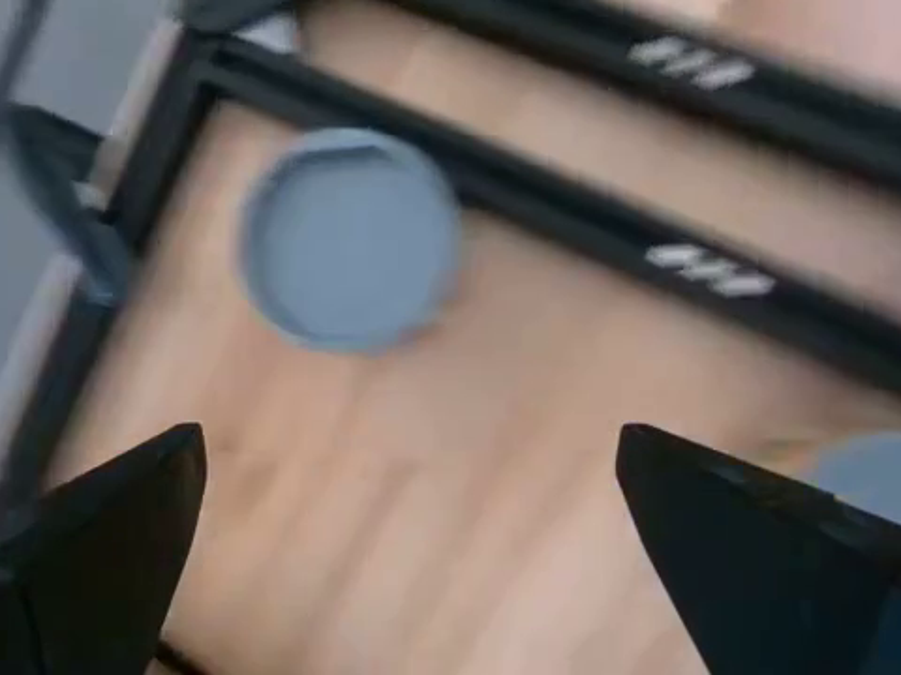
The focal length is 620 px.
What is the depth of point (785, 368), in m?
0.21
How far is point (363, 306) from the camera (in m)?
0.20
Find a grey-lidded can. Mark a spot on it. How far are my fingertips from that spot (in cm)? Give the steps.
Where the fingertips would meet: pixel (424, 445), depth ≈ 10.9 cm
Grey-lidded can: pixel (351, 237), depth ≈ 19.6 cm
Ahead = object depth - fingertip depth = 19.6 - 10.9 = 8.7 cm
Right of the fingertips ≈ -1.5 cm
Down from the fingertips ≈ -5.2 cm
Distance = sqrt(ahead^2 + right^2 + down^2) = sqrt(8.7^2 + (-1.5)^2 + (-5.2)^2) = 10.2 cm
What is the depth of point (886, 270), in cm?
19.5
